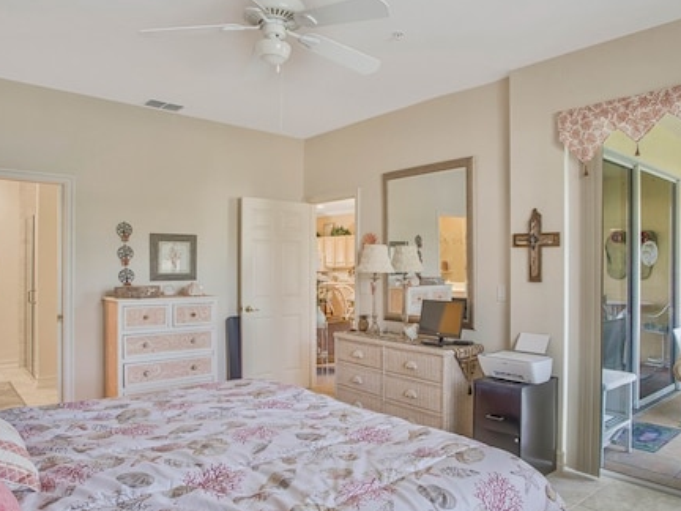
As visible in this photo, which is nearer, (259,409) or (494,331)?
(259,409)

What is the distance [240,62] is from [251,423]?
2541 millimetres

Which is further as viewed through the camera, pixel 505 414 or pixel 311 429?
pixel 505 414

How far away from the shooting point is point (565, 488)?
10.2ft

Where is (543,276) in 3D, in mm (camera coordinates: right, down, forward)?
(1397, 146, 3493)

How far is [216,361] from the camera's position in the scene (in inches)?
191

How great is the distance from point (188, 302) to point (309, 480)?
3222 mm

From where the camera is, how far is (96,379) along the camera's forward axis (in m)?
4.59

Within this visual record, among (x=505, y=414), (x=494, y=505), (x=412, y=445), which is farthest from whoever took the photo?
(x=505, y=414)

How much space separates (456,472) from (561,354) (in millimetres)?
2047

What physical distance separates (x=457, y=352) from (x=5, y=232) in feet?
20.2

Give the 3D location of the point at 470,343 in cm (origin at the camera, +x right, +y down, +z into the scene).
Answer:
(101, 68, 398)

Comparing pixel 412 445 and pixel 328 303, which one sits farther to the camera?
pixel 328 303

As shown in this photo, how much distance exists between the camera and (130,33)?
3318 mm

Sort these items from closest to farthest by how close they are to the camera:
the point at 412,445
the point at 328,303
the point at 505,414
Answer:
the point at 412,445 → the point at 505,414 → the point at 328,303

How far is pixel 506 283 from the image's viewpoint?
3.83m

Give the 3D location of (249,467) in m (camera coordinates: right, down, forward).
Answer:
(-0.30, 0.72, 1.79)

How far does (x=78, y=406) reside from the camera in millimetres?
2630

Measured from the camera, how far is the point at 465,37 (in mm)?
3181

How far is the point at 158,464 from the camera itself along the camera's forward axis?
1793mm

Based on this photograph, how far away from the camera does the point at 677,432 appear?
3461 mm

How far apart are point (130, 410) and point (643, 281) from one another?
346cm

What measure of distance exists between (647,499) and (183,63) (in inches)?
161
